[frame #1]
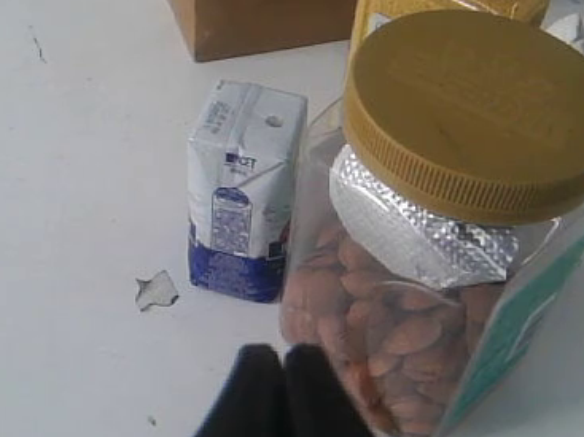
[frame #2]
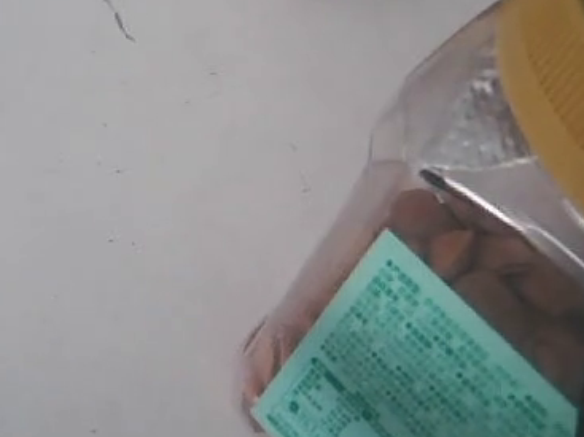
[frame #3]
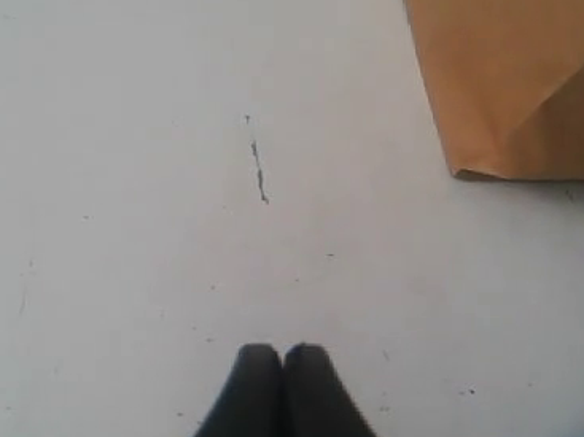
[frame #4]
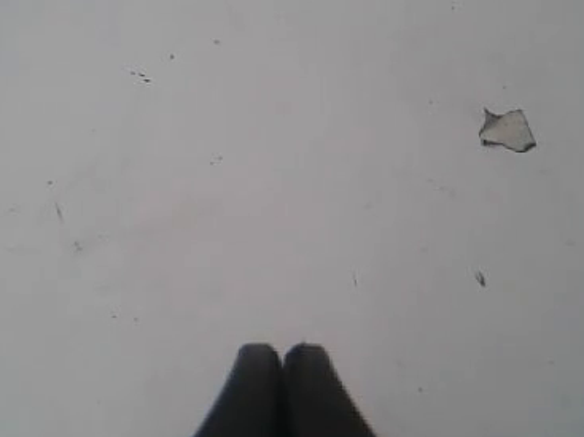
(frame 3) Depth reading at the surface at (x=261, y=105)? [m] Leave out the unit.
0.330
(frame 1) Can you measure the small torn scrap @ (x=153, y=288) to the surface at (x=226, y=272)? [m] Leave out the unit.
0.041
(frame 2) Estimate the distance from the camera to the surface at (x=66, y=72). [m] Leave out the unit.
0.282
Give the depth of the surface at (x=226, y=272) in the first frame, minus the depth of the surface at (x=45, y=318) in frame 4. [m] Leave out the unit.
0.134
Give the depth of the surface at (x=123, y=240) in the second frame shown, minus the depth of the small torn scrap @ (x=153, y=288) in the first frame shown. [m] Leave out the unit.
-0.133
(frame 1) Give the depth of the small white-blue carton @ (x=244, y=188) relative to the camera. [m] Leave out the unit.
0.327
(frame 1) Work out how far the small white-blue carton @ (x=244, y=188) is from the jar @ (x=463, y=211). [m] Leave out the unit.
0.110
